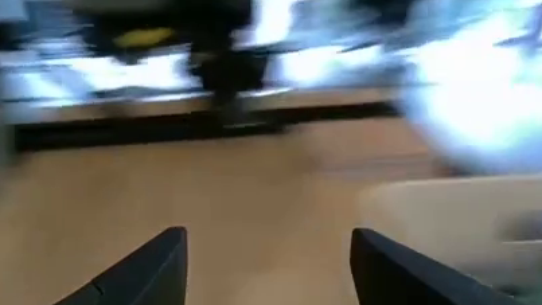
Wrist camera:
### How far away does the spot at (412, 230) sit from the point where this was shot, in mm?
289 millimetres or so.

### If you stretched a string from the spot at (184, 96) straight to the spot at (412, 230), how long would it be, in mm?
I get 587 millimetres.

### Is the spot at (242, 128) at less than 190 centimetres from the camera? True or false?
true

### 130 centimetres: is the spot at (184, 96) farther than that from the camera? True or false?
false

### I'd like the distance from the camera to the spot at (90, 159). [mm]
About 696 millimetres.

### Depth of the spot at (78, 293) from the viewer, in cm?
Close to 6.6 centimetres.

